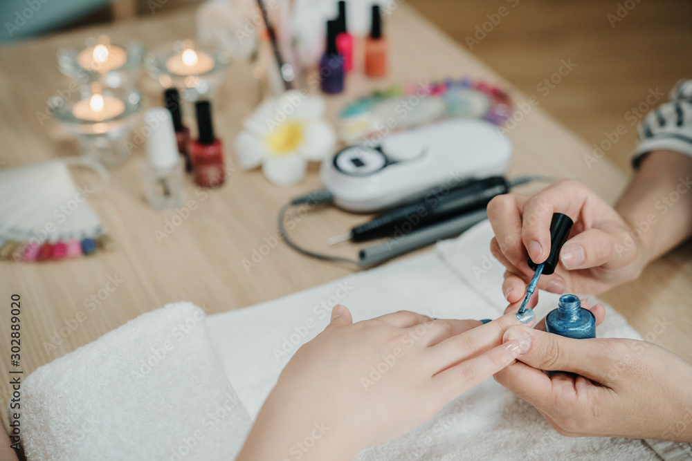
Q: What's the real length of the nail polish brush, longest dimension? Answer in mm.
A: 67mm
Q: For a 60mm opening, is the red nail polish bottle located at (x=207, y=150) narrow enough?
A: Yes
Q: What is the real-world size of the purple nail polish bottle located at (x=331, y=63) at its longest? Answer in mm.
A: 61mm
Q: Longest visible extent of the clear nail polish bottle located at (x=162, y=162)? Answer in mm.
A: 73mm
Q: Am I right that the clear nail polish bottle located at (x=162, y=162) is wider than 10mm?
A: Yes
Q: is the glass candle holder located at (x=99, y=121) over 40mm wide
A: Yes
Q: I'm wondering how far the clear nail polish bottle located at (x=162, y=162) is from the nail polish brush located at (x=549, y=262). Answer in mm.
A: 283mm
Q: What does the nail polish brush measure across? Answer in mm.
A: 17mm
